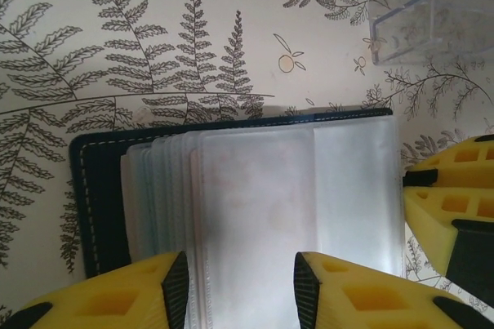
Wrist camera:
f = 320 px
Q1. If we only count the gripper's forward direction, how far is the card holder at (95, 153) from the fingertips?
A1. roughly 0.020 m

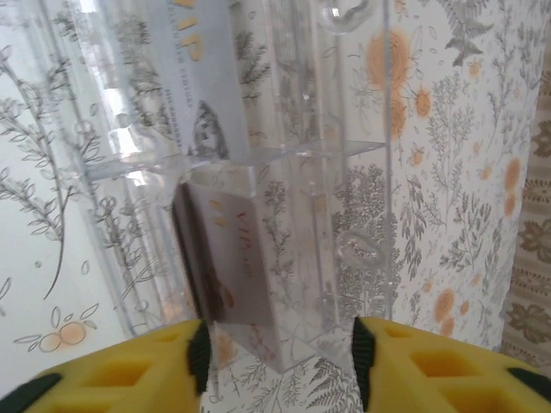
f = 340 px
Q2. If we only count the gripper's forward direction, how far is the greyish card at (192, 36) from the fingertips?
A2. roughly 0.058 m

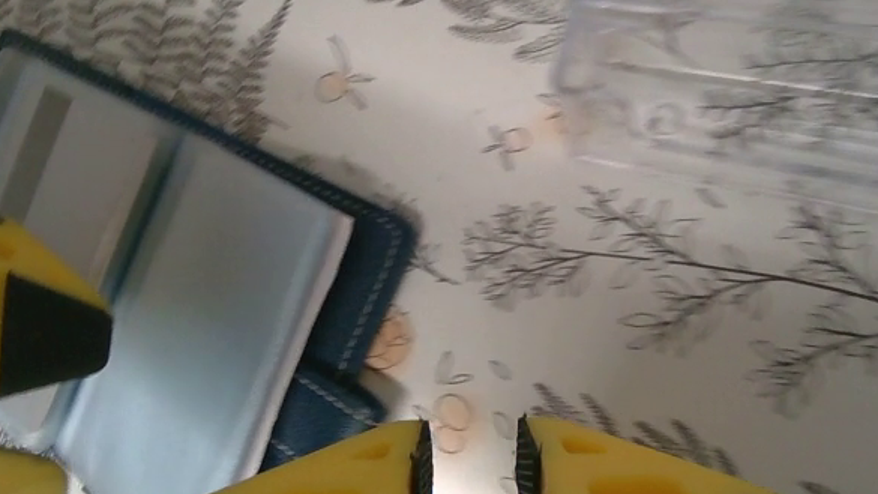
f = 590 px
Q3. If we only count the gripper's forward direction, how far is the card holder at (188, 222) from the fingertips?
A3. roughly 0.063 m

